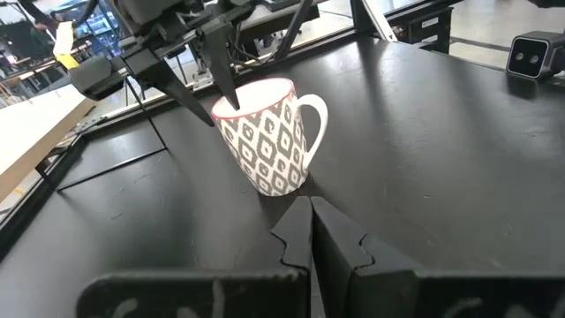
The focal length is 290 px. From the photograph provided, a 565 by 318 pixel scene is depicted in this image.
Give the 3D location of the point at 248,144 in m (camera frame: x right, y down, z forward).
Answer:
(-0.033, -0.016, 0.259)

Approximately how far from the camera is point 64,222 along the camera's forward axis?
39.6cm

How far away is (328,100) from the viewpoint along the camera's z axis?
1.516 feet

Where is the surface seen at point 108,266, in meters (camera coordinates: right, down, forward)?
(-0.184, 0.109, 0.295)

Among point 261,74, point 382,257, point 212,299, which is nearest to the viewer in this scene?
point 212,299

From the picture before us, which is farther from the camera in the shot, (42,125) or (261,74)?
(261,74)

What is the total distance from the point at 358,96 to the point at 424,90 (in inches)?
3.58

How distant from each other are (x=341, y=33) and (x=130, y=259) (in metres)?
0.685

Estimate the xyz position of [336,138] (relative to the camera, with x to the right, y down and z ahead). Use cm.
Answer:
(6.6, -3.0, 36.3)

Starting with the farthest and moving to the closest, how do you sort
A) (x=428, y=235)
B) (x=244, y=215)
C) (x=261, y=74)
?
(x=261, y=74) → (x=244, y=215) → (x=428, y=235)

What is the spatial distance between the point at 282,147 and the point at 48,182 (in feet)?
1.573

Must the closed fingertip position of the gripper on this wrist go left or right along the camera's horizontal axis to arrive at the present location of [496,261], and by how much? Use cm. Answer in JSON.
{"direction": "right", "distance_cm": 12.6}

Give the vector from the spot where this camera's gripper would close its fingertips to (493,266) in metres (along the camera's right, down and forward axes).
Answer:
(0.123, 0.048, 0.071)

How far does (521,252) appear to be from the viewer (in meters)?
0.182

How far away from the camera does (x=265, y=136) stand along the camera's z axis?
256 mm

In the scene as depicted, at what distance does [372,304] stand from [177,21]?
0.897ft

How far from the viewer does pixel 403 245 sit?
0.697ft

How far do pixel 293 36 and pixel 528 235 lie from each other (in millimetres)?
638

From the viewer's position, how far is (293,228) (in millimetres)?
77

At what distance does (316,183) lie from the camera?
11.92 inches

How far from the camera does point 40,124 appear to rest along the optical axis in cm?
26.6

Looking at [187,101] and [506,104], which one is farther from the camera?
[506,104]

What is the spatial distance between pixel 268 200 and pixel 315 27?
675mm

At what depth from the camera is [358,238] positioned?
7.1 centimetres

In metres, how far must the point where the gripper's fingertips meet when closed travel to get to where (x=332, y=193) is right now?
0.177

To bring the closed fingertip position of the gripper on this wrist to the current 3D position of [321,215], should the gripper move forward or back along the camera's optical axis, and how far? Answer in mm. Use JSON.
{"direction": "back", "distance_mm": 22}
